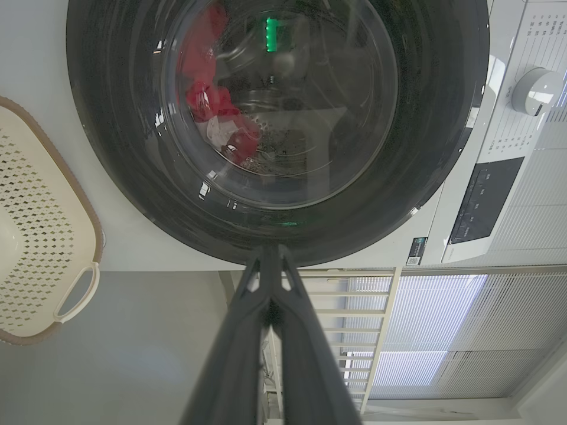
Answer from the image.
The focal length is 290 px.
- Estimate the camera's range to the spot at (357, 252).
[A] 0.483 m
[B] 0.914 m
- A
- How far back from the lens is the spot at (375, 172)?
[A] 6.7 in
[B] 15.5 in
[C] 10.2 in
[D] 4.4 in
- B
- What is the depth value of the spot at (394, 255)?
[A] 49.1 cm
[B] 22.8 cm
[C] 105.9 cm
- A
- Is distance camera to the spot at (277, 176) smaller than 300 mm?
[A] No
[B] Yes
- A
